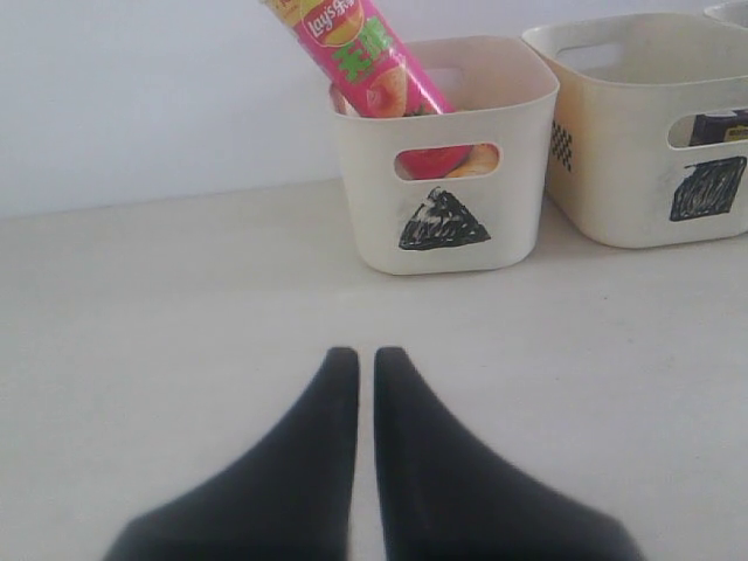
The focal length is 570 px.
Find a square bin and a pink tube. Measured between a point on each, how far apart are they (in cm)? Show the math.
Square bin: at (471, 222), depth ≈ 44.6 cm
Pink tube: at (346, 35), depth ≈ 45.1 cm
Difference in the image plane ≈ 17.5 cm
Depth difference = 45.1 − 44.6 = 0.5 cm
Distance = √(difference in the image plane² + depth difference²) = √(17.5² + 0.5²) = 17.5 cm
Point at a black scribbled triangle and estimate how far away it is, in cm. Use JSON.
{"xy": [442, 222], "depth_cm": 44.5}
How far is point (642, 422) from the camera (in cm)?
33.4
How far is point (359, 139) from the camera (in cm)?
41.5
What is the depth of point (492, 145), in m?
0.411
